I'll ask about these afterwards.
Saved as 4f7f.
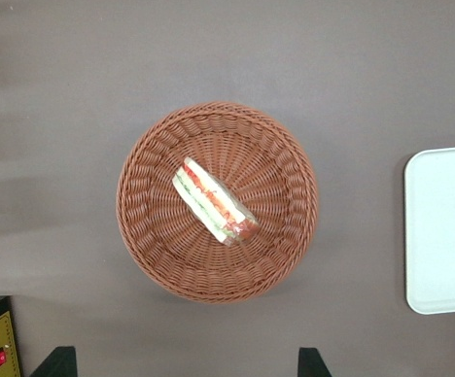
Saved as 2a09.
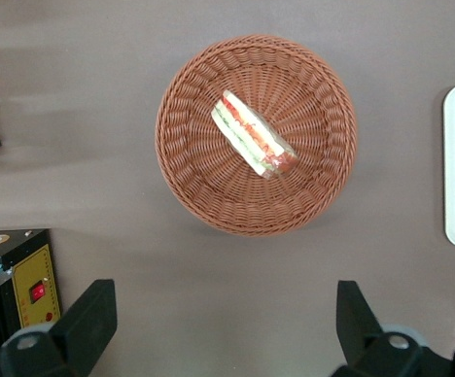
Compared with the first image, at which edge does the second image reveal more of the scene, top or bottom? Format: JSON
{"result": "bottom"}
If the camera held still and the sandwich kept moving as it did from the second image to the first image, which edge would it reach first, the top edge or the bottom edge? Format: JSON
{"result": "the bottom edge"}
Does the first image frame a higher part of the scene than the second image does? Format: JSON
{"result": "yes"}
